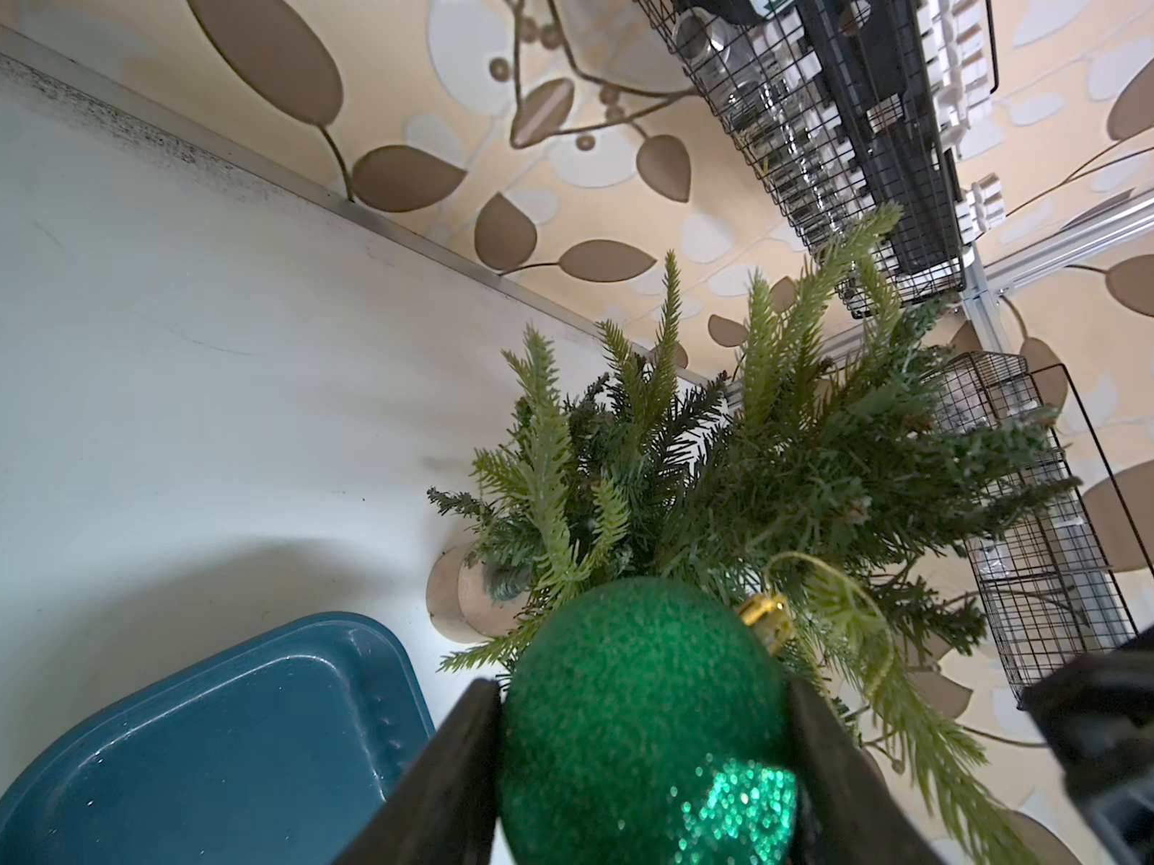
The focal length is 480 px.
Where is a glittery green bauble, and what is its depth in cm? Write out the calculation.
Pixel: (645, 707)
Edges: (503, 721), (787, 721)
Size in pixels = 787 - 503 = 284 px
Real size ≈ 4.7 cm
Distance = focal length · real size / size in pixels = 480 · 4.7 / 284 = 7.9 cm
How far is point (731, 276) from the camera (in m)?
0.633
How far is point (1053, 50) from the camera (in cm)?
41.6
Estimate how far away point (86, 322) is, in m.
0.284
